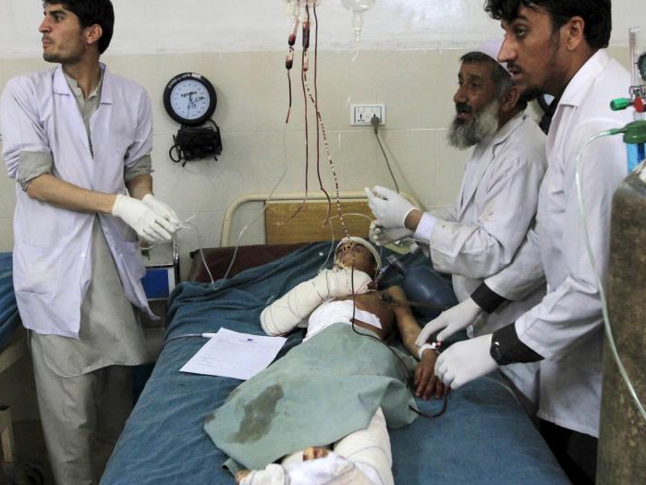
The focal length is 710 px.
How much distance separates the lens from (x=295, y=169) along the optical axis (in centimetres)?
310

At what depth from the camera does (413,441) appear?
62.4 inches

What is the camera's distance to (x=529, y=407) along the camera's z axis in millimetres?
1924

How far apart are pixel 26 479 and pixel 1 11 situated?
1.85 m

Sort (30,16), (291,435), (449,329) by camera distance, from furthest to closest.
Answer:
(30,16) > (449,329) > (291,435)

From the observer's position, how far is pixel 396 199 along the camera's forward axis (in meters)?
2.09

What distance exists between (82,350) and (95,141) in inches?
26.6

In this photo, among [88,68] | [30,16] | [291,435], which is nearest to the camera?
[291,435]

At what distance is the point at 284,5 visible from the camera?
9.81 ft

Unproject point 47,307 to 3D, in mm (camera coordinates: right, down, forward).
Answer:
(-863, 205, 2241)

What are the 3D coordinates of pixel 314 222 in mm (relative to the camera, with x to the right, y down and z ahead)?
(-36, -88, 3135)

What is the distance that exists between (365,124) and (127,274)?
1249 millimetres

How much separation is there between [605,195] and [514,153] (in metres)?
0.71

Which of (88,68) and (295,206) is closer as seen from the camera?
(88,68)

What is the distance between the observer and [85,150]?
229 centimetres

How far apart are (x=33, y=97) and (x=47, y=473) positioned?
1464 millimetres

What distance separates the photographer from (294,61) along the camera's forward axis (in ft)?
9.78

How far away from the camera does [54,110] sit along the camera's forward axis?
7.39 ft

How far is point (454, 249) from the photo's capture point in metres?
1.91

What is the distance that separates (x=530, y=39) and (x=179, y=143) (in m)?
1.78

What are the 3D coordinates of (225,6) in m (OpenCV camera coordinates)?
(-0.41, -0.98, 3.00)

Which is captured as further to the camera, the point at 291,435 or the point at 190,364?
the point at 190,364

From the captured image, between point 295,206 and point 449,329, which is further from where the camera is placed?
point 295,206
